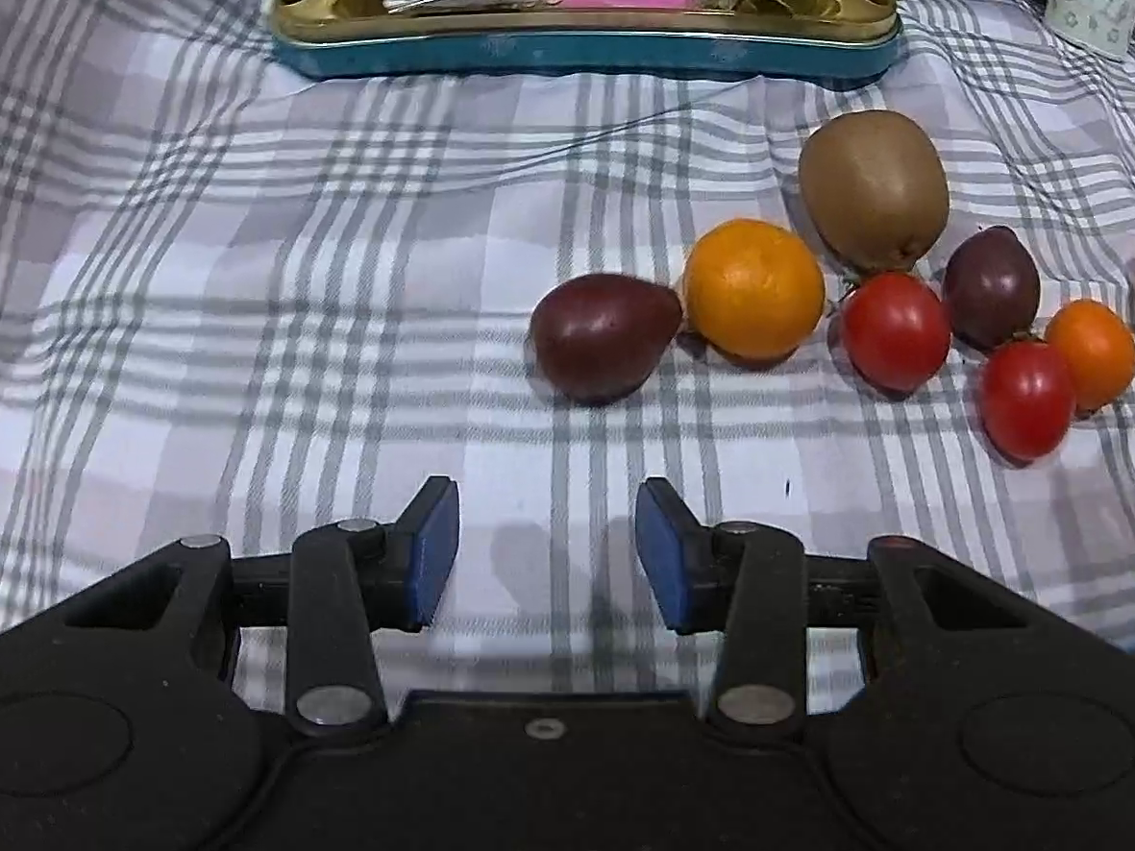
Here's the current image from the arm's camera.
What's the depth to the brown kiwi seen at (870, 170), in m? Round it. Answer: 0.22 m
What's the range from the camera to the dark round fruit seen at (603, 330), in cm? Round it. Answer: 19 cm
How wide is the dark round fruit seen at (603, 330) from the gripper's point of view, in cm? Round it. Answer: 4 cm
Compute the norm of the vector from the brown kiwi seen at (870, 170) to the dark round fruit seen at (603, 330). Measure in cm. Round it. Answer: 11 cm
